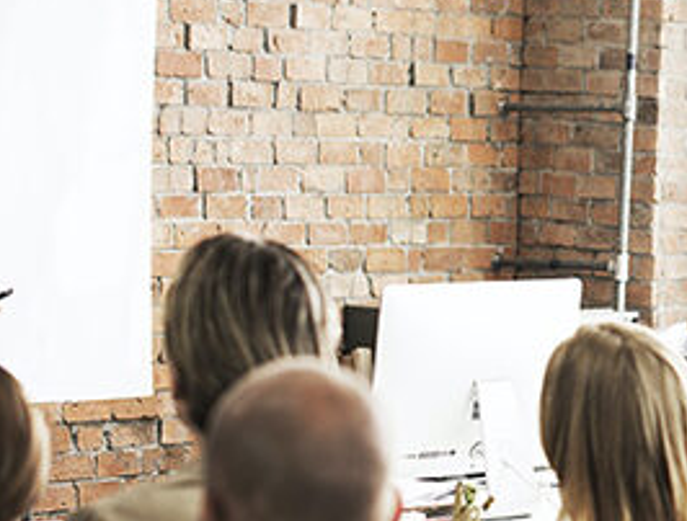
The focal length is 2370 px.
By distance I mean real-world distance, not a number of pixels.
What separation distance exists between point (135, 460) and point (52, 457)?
359 millimetres

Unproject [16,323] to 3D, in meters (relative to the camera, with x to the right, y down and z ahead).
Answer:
(-0.85, 0.16, 6.17)

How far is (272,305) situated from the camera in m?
2.79

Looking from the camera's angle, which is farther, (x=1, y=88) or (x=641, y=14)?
(x=641, y=14)

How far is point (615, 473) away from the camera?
3.15 metres

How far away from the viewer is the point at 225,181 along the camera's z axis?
7237 mm

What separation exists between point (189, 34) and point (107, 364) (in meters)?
1.20

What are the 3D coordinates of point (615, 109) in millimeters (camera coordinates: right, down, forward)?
(903, -500, 7872)

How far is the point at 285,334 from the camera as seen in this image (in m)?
2.79

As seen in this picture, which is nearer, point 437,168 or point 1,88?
point 1,88

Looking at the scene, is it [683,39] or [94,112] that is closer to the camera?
[94,112]

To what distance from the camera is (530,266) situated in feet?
27.0

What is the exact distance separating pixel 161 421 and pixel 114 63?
49.1 inches

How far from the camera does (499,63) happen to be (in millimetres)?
8172

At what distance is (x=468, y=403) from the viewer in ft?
15.9

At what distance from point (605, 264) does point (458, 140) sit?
2.14 ft

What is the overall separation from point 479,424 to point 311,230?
272cm

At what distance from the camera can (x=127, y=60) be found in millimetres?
6400

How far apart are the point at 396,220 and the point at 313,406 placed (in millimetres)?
6021

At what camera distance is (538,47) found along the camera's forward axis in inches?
323

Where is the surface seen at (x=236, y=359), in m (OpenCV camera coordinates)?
(-0.13, 0.12, 2.77)
